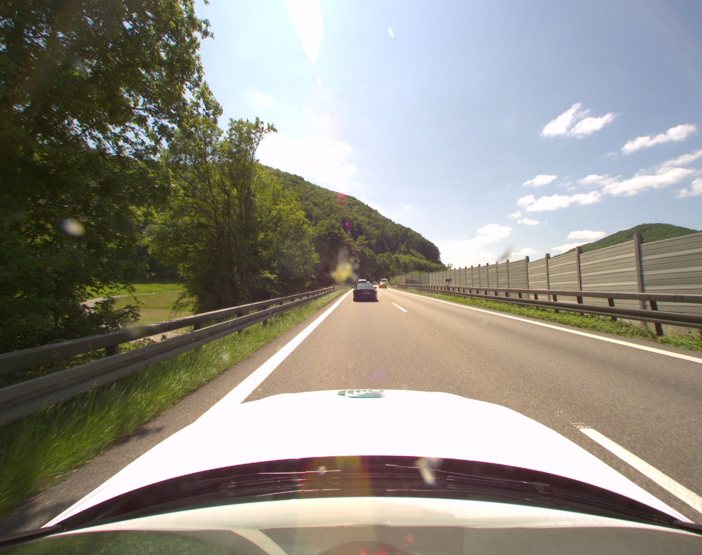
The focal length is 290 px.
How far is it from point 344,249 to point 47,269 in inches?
2727

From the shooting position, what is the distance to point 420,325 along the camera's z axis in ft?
32.8

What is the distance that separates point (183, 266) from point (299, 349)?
59.6ft

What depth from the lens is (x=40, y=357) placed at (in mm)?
2925

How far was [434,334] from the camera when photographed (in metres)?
8.22

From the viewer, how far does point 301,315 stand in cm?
1202

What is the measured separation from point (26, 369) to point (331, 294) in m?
22.8

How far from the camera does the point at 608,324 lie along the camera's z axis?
8.49 m

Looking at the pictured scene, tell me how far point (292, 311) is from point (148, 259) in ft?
19.3

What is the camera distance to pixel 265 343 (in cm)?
725

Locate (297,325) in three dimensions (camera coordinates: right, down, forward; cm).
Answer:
(-190, 171, 1036)

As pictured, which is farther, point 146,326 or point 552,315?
point 552,315

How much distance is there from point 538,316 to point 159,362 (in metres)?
12.6

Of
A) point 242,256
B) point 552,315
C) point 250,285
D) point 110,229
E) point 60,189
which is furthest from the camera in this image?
point 250,285

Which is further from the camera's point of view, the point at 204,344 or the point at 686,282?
the point at 686,282

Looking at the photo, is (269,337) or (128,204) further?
(269,337)

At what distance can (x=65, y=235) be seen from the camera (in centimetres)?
516

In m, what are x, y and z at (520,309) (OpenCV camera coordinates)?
(7.85, 1.47, 13.20)

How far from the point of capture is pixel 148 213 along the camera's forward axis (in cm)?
794

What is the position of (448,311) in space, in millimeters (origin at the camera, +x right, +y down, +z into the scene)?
(5039, 1726, 14754)

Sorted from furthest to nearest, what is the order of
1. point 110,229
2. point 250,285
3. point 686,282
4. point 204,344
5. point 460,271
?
point 460,271, point 250,285, point 686,282, point 110,229, point 204,344

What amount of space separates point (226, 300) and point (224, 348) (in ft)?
46.3

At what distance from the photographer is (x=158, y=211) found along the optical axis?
659 centimetres
